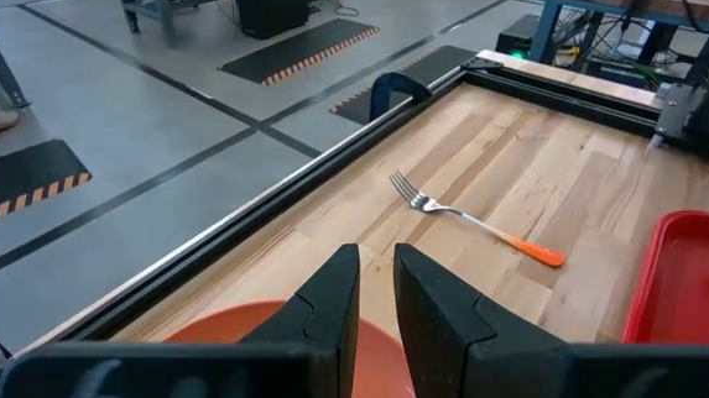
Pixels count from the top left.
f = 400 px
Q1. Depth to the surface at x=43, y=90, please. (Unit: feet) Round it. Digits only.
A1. 8

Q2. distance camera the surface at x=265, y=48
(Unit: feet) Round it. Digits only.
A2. 11

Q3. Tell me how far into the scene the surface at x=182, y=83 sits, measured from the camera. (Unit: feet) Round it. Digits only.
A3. 9

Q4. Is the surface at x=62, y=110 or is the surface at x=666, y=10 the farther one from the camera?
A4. surface at x=62, y=110

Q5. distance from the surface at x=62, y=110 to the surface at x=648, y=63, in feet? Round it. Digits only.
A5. 11

